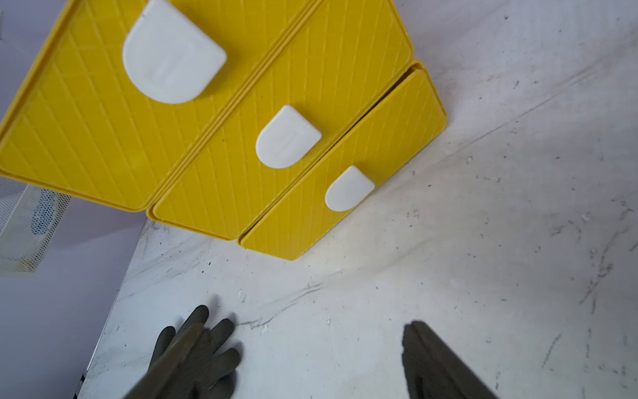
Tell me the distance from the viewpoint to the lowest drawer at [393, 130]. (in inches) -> roughly 8.1 in
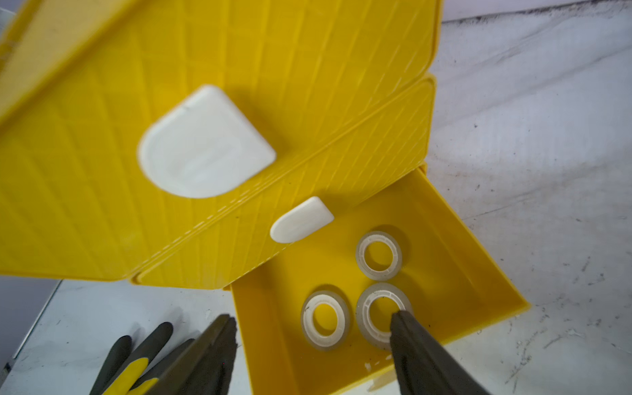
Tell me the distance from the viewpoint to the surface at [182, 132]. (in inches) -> roughly 2.5 in
